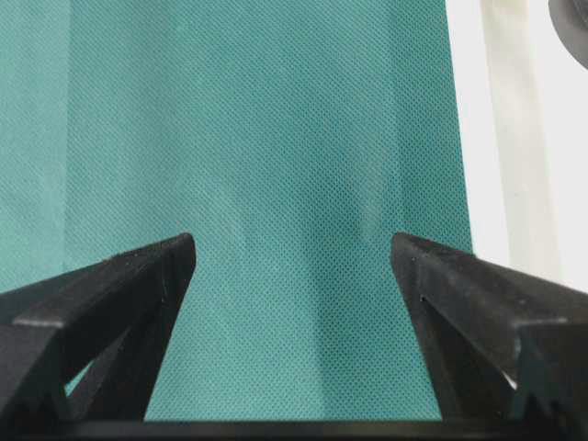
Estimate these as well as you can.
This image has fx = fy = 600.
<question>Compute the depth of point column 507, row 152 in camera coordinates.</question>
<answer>217 millimetres.</answer>
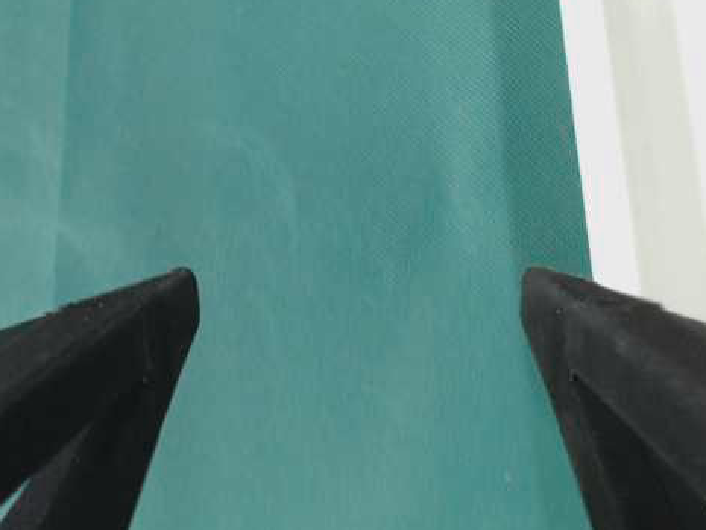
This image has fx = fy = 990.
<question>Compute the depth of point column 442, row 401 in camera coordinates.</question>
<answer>257 millimetres.</answer>
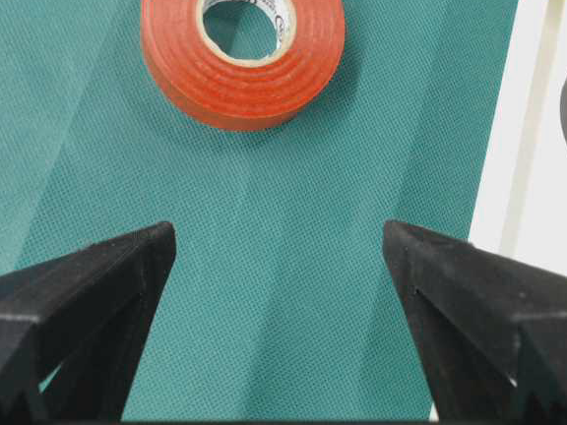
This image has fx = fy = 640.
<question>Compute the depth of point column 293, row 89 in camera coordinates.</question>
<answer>227 millimetres.</answer>
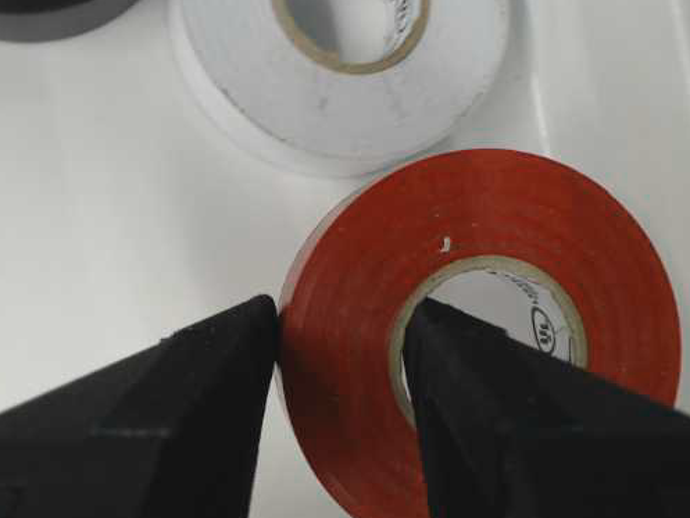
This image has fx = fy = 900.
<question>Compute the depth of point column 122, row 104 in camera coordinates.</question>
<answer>205 millimetres.</answer>
